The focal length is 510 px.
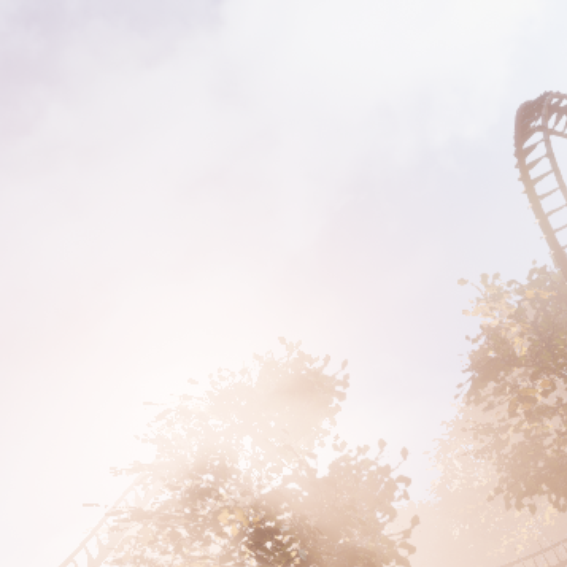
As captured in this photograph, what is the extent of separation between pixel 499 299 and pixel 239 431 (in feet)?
72.7

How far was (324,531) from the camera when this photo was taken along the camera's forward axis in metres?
17.1

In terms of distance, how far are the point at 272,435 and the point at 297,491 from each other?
3.35 m

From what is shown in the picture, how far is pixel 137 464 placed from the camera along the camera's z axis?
23.2 metres

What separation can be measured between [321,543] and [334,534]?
2.60 feet

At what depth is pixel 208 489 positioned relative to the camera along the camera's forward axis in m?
16.6

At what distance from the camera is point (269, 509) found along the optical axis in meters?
17.1

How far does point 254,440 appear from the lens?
21926 mm

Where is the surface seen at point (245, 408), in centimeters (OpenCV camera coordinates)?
(-136, 497, 2022)

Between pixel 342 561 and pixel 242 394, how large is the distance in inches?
302

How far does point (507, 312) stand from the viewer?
34691mm

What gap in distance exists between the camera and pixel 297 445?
23.3 meters

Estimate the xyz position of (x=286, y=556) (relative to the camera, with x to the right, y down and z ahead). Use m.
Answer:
(0.19, 9.34, 17.21)

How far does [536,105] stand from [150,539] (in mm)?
27037

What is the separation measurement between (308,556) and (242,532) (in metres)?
2.56

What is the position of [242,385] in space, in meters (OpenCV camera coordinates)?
(-1.61, 4.36, 21.92)

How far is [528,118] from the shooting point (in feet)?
82.7

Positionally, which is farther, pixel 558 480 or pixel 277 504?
pixel 558 480

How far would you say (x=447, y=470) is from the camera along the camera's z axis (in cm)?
5855
